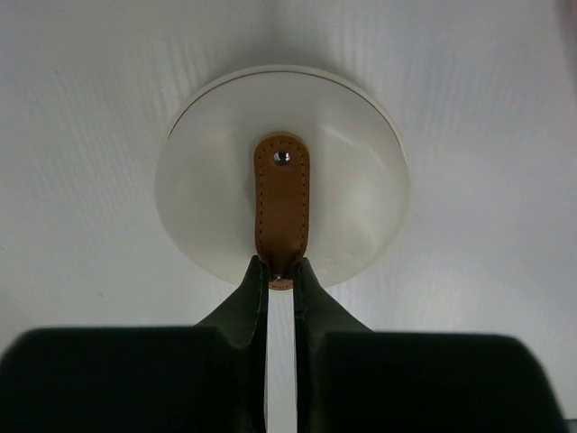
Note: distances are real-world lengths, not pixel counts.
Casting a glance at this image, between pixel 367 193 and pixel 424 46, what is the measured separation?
0.068m

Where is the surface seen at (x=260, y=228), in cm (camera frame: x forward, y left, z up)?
(13.4, 1.1, -0.3)

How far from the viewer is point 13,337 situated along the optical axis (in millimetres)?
231

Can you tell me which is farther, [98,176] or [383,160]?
[98,176]

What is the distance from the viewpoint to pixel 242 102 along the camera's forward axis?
12.9 cm

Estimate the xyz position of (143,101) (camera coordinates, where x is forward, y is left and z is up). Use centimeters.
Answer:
(15.5, 6.5, 5.3)

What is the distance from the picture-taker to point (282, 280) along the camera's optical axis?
121 mm

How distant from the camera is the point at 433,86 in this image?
157 mm

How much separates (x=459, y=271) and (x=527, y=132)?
3.52 inches

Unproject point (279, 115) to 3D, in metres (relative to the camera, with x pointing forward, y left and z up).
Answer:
(0.128, 0.004, 0.038)

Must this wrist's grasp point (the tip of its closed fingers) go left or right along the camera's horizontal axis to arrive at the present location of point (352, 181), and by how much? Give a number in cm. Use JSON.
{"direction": "right", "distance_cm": 2.8}

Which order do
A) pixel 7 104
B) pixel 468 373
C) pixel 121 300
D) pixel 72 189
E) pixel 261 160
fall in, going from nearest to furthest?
pixel 468 373 < pixel 261 160 < pixel 7 104 < pixel 72 189 < pixel 121 300

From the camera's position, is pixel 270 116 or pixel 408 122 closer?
pixel 270 116

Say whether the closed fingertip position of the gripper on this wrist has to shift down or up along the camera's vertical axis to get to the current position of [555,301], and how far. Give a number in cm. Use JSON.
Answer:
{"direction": "down", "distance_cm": 3.6}

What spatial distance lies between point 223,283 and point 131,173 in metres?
0.083

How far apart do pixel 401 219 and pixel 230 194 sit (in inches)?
3.29

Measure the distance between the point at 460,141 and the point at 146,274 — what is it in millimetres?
187

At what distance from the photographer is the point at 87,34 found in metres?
0.141

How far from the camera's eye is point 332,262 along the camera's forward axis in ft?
0.521

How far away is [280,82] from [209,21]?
0.042 metres

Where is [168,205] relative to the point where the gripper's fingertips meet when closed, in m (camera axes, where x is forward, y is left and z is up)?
(0.001, 0.050, 0.025)

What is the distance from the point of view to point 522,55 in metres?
0.152

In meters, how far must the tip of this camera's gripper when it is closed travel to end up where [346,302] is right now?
0.093

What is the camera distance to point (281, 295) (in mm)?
117

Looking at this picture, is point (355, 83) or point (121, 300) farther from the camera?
point (121, 300)

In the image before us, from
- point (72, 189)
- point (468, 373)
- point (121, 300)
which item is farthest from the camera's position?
point (121, 300)

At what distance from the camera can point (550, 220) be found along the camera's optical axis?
200 mm
